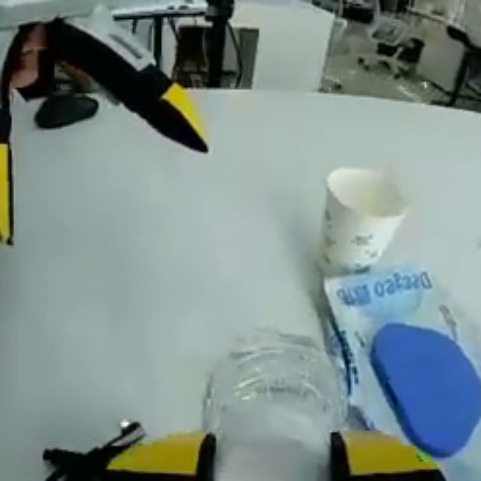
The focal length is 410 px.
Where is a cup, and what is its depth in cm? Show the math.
Pixel: (361, 244)
Endpoints: (323, 220), (399, 223)
Size in pixels = √((399 − 323)² + (223 − 220)²) = 76 px
Physical size ≈ 6.3 cm
Distance = focal length × physical size / size in pixels = 410 × 6.3 / 76 = 34.0 cm
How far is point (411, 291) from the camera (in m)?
0.34
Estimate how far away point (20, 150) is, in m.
0.49
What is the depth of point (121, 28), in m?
0.24
